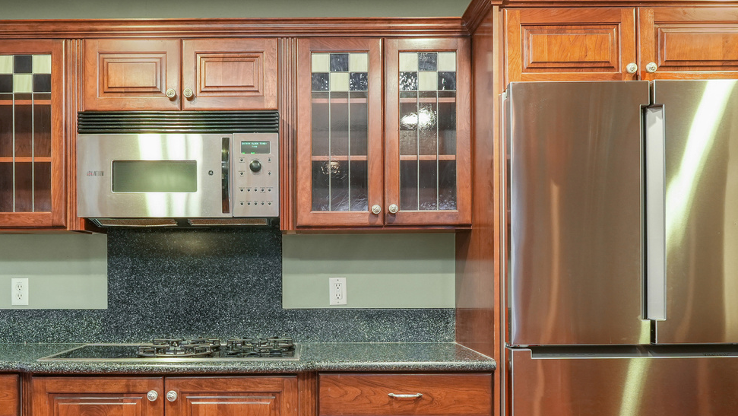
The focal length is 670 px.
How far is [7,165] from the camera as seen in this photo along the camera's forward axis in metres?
2.46

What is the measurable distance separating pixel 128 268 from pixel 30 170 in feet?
1.85

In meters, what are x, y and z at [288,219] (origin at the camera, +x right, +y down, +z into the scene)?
(-0.32, 0.05, 2.55)

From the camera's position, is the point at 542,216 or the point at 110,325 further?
the point at 110,325

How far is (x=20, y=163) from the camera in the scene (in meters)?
2.46

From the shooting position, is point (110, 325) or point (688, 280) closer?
point (688, 280)

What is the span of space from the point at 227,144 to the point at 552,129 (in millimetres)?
1124

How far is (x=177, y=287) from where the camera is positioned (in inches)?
109

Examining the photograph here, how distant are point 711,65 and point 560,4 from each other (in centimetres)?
55

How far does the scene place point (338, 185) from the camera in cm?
257

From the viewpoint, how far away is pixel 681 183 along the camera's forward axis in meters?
2.22

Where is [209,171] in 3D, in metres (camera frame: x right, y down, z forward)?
(-0.60, -0.13, 2.45)

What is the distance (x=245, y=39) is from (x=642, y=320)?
5.61 ft

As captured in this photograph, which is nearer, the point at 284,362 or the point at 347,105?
the point at 284,362

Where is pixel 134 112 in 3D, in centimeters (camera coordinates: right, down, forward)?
(-90, -35, 250)

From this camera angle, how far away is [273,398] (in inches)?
85.5

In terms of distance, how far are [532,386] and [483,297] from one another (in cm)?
40

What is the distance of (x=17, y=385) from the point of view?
209cm

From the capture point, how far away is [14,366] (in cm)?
208

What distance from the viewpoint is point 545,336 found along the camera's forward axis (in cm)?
215

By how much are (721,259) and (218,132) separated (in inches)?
68.5
